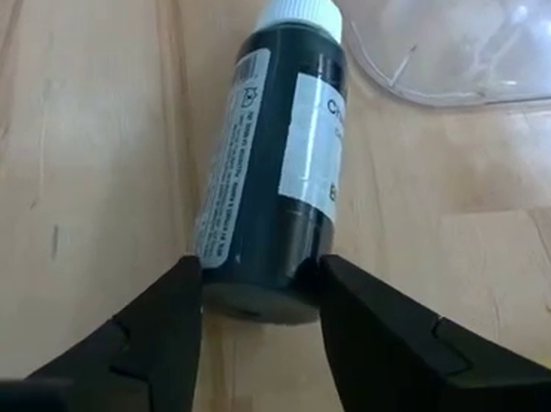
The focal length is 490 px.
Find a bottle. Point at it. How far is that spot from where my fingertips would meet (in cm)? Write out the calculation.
Where the fingertips would meet: pixel (272, 283), depth ~ 10.9 cm
Bottle: pixel (267, 211), depth ~ 10.8 cm
Ahead = object depth - fingertip depth = 10.8 - 10.9 = -0.1 cm
Right of the fingertips ~ -0.1 cm
Down from the fingertips ~ -1.6 cm
Straight-line distance = sqrt(ahead**2 + right**2 + down**2) = sqrt((-0.1)**2 + (-0.1)**2 + (-1.6)**2) = 1.6 cm
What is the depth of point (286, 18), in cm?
13.2
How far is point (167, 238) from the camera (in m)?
0.138
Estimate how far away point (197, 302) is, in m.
0.092
